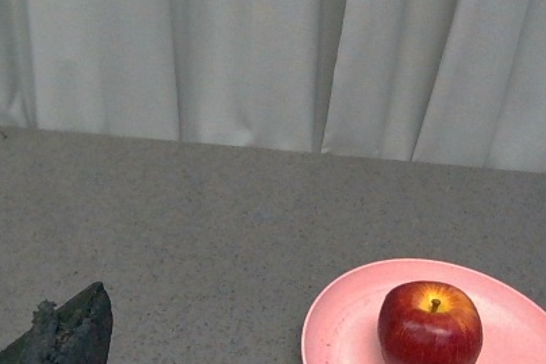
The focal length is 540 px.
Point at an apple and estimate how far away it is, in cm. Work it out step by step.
Position in the image: (431, 332)
Edges: (379, 338), (481, 338)
Size in pixels = 481 - 379 = 102 px
True size ≈ 7.3 cm
Depth = focal length · true size / size in pixels = 540 · 7.3 / 102 = 38.6 cm
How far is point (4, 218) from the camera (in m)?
0.59
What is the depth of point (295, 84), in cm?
70.2
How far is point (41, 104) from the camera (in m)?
0.75
